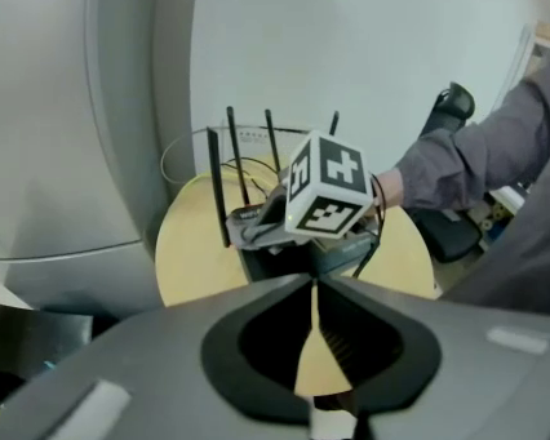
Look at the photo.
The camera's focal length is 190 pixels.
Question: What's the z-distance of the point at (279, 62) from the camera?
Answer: 420 millimetres

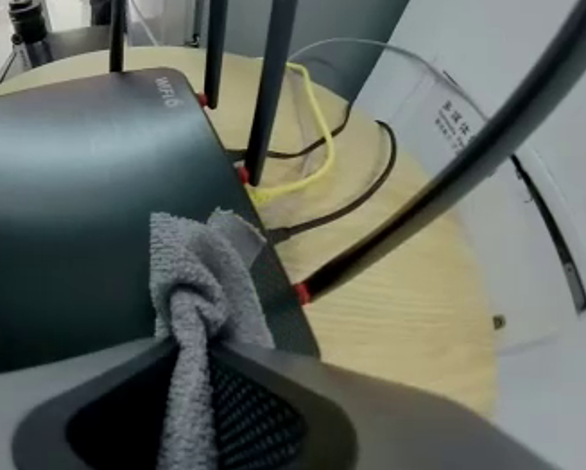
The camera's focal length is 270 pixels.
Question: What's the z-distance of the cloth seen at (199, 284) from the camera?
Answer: 110 millimetres

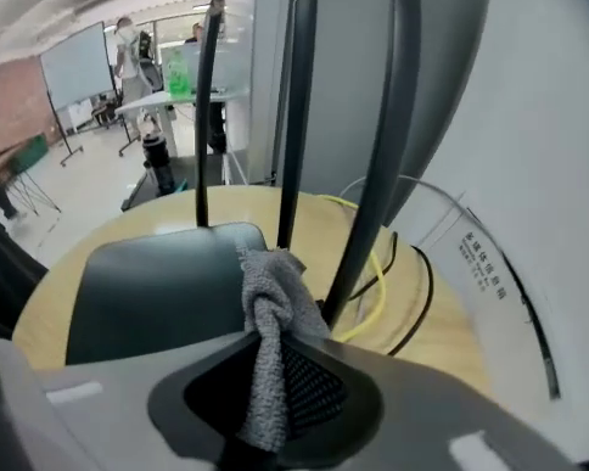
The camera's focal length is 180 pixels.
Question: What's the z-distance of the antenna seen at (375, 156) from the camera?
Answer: 63 millimetres

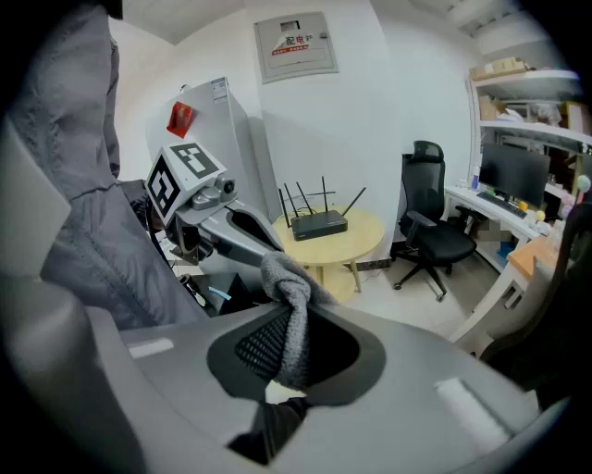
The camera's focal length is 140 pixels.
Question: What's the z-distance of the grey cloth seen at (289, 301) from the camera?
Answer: 97 millimetres

